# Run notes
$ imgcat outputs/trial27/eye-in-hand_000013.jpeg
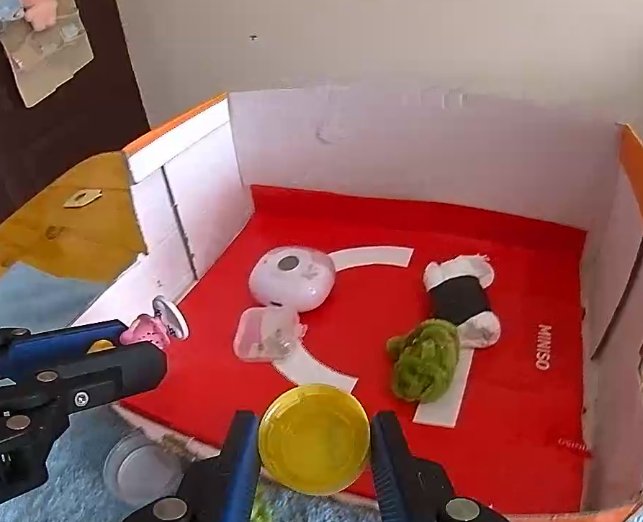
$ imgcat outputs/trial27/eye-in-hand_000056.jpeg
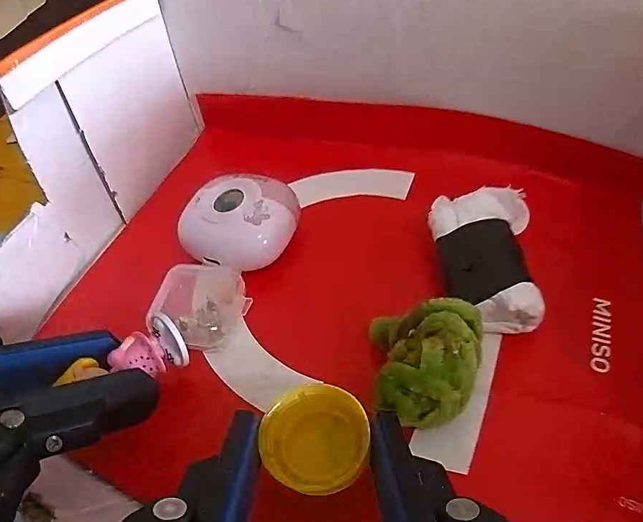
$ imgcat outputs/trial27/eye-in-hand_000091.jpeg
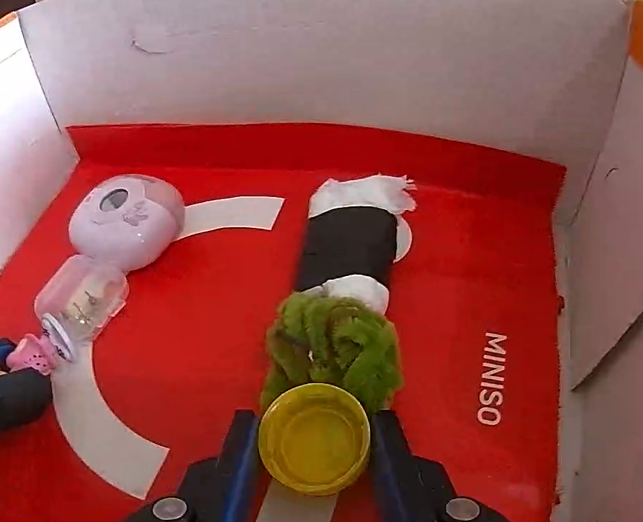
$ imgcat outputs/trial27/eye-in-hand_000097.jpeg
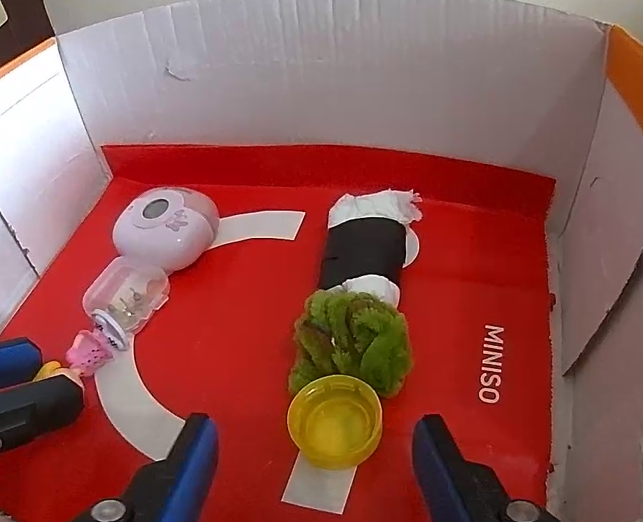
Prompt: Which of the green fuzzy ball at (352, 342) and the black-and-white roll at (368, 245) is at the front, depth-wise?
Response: The green fuzzy ball.

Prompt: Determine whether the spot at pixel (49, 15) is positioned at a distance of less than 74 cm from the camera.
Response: Nope.

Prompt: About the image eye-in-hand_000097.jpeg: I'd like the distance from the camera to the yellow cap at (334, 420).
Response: 13.8 cm.

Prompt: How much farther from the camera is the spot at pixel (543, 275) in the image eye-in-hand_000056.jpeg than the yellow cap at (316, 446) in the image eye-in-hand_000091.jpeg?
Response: 5.3 cm.

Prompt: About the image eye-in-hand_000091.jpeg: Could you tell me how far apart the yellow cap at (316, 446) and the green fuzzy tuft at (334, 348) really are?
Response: 2.8 cm.

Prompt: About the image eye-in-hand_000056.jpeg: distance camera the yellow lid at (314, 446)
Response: 11.4 cm.

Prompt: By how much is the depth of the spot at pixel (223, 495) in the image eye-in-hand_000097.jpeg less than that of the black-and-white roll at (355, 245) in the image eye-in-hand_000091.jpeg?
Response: 2.6 cm.

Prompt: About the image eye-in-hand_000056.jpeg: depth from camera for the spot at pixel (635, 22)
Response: 12.9 cm.

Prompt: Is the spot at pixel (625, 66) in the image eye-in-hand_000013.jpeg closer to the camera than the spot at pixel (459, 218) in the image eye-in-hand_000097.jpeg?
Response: Nope.

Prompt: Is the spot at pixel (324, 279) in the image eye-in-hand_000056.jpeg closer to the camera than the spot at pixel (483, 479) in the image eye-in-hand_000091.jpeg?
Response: Nope.

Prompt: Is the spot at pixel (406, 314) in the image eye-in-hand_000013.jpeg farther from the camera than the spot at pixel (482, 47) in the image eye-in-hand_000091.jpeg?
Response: Yep.

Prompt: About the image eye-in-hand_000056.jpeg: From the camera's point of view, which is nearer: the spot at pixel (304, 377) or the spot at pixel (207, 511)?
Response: The spot at pixel (207, 511).

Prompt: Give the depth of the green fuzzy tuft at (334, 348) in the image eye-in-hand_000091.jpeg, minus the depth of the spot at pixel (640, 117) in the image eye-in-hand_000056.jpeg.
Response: -3.2 cm.

